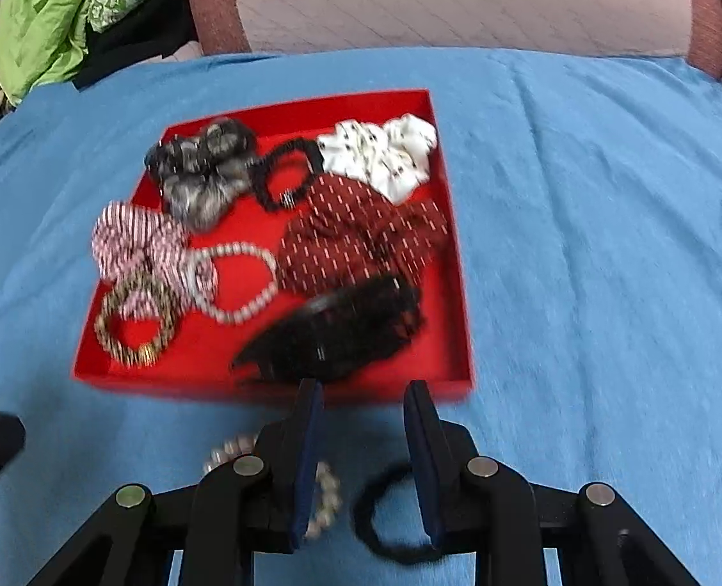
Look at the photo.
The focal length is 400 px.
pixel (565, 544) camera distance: 7.0 centimetres
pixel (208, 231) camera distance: 27.3 centimetres
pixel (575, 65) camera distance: 35.5 centimetres
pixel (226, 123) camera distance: 27.1 centimetres
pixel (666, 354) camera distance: 18.7 centimetres
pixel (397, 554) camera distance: 16.0 centimetres
